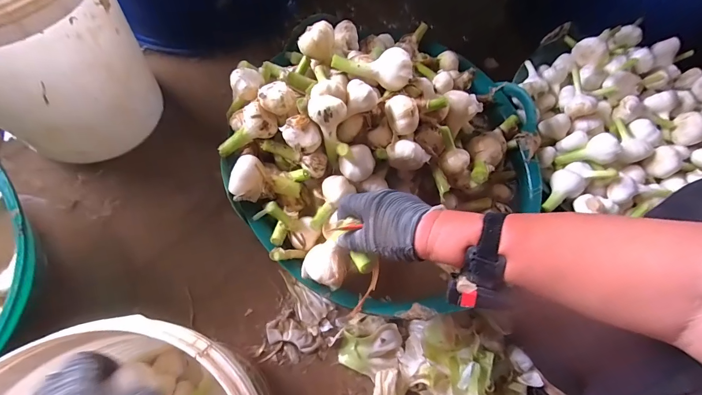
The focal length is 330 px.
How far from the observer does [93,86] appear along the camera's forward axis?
1.666ft

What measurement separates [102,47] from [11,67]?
110 millimetres

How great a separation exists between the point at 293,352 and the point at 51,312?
40.5 centimetres

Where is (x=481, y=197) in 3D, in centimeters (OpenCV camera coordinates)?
(21.8, 0.0, 55.6)

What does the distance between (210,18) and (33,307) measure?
612mm

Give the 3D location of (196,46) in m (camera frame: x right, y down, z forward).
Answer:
(-0.344, -0.336, 0.744)

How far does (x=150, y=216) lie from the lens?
631 mm

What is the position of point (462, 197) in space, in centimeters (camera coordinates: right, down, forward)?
(18.6, 0.0, 55.9)

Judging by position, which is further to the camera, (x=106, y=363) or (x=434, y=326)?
(x=434, y=326)

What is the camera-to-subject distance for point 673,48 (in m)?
0.637

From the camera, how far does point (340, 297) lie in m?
0.459

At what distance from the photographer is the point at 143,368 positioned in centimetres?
46.3

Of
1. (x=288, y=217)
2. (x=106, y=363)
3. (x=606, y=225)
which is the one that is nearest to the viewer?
(x=606, y=225)

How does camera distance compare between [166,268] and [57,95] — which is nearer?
[57,95]

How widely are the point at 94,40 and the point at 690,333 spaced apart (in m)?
0.729

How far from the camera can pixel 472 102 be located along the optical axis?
50.4 centimetres

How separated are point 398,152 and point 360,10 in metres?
0.605

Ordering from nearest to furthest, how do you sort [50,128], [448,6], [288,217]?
[288,217], [50,128], [448,6]

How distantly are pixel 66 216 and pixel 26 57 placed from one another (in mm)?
306

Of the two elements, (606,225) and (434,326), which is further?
(434,326)

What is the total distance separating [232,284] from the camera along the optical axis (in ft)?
1.989

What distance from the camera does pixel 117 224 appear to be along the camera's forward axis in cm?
61.9

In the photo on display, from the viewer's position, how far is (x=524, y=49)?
85.2cm
